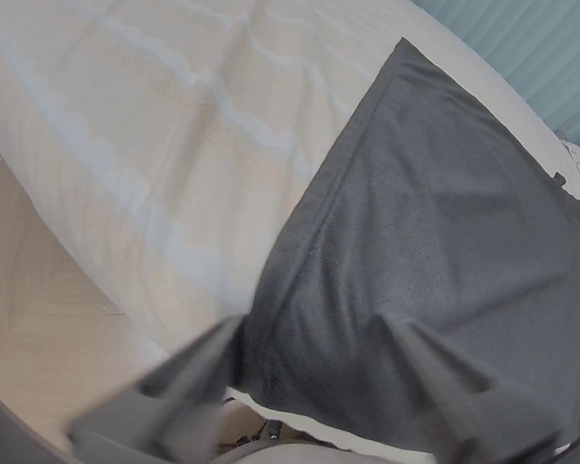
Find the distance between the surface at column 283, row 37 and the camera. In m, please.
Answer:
Its depth is about 0.177 m.
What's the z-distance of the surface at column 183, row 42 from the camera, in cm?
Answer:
About 13.7 cm from the camera.
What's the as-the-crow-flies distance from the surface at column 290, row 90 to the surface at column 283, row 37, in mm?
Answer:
approx 84 mm
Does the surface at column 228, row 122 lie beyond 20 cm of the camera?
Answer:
no
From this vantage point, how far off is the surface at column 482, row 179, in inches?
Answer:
That's 7.8 in.
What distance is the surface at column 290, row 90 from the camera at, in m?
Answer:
About 0.150 m from the camera.
